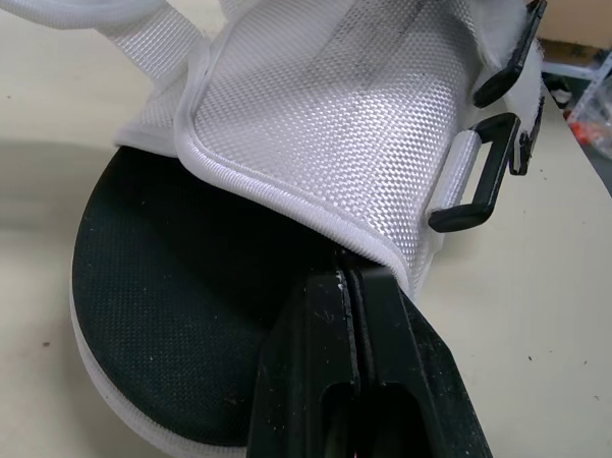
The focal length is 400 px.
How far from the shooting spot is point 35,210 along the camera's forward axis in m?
0.126

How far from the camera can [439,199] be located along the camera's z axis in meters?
0.092

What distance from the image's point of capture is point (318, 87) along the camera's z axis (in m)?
0.097

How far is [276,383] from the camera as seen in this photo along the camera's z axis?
0.059 m

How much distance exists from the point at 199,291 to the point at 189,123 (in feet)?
0.134

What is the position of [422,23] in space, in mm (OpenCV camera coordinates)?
(31, -55, 107)

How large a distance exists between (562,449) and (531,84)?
0.309 feet

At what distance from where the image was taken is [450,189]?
3.67 inches

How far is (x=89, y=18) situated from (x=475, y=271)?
136 millimetres

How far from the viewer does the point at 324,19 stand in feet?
0.347

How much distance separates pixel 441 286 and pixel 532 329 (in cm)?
2.9

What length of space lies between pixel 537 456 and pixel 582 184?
0.388 feet

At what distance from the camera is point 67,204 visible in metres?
0.129

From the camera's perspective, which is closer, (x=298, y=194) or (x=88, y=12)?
(x=298, y=194)

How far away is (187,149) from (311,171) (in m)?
0.027

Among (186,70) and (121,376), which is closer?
(121,376)

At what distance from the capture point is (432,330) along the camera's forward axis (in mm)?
67

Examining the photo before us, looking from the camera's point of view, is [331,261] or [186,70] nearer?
[331,261]

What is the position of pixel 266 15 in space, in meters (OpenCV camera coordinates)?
(-0.011, -0.058, 0.109)

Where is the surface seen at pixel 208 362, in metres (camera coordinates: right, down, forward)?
(-0.022, 0.030, 0.090)

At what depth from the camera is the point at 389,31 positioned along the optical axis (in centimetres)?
10.5
